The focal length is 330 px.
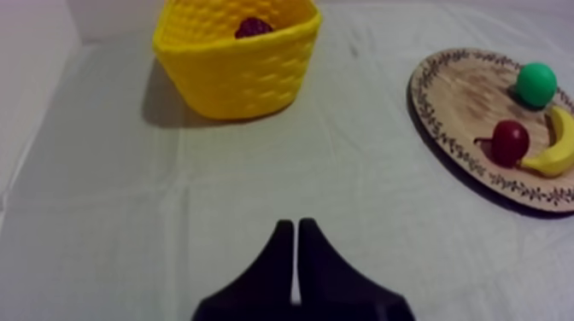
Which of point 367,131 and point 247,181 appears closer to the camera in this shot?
point 247,181

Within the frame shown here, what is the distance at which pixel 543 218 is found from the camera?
0.284 m

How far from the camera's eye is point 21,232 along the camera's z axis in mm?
303

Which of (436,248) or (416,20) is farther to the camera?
(416,20)

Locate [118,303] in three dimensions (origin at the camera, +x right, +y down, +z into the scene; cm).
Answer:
(-15.5, 12.9, 25.6)

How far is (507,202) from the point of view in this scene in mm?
303

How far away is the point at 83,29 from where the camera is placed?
56.8cm

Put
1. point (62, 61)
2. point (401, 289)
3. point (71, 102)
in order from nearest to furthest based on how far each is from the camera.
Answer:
point (401, 289)
point (71, 102)
point (62, 61)

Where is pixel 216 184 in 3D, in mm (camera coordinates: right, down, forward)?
(-73, 23, 341)

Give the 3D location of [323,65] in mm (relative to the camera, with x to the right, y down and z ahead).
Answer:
(54, -144, 470)

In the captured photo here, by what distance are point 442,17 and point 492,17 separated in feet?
0.521

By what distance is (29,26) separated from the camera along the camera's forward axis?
0.407m

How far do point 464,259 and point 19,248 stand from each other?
19.15 inches

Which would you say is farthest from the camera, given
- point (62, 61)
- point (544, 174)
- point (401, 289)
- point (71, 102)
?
point (62, 61)

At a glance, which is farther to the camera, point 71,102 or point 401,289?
point 71,102

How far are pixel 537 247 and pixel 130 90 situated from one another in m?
0.577

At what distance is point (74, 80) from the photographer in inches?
19.74

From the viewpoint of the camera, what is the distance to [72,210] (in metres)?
0.323

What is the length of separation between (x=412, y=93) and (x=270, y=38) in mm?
207

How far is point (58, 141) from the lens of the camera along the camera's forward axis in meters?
0.400

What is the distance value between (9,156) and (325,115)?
1.533 ft

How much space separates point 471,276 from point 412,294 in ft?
0.206

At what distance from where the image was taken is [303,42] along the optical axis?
33.5 cm
